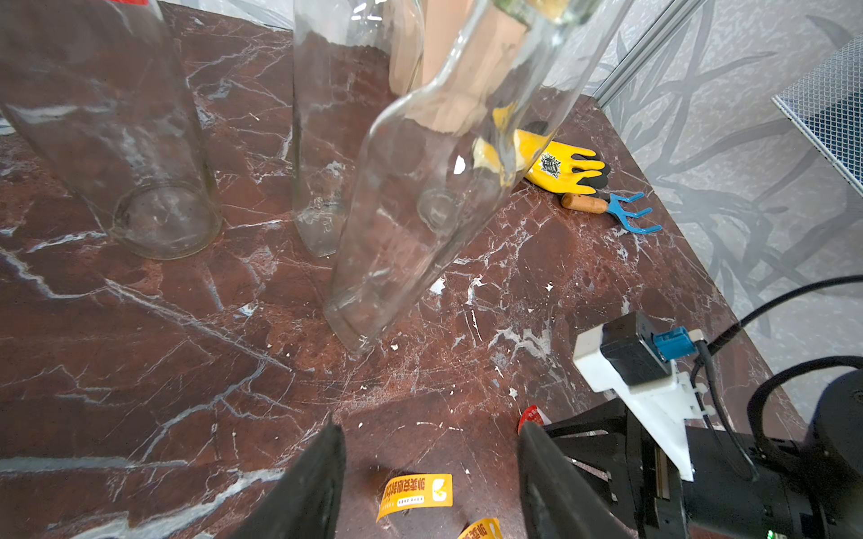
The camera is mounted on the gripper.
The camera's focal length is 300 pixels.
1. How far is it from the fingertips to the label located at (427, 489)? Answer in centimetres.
approximately 17.9 centimetres
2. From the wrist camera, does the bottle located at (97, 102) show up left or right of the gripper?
left
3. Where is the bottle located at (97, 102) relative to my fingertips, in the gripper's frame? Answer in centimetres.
14.8 centimetres to the left, 8.9 centimetres up and 8.9 centimetres forward
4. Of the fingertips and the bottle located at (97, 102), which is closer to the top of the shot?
the bottle located at (97, 102)
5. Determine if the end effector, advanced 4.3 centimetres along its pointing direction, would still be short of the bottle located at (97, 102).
yes
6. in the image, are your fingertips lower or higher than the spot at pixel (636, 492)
higher
